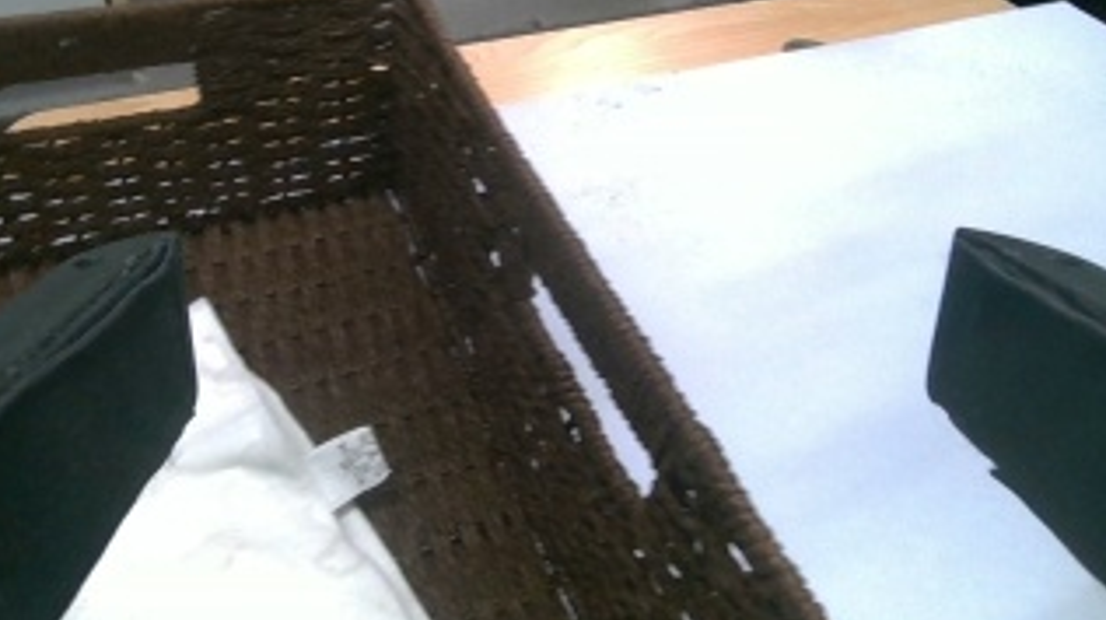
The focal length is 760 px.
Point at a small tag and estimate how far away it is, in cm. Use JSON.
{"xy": [348, 464], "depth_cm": 26.4}
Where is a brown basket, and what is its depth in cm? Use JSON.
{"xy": [348, 194], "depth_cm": 38.3}
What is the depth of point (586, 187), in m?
0.414
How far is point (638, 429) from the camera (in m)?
0.194
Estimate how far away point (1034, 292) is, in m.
0.073
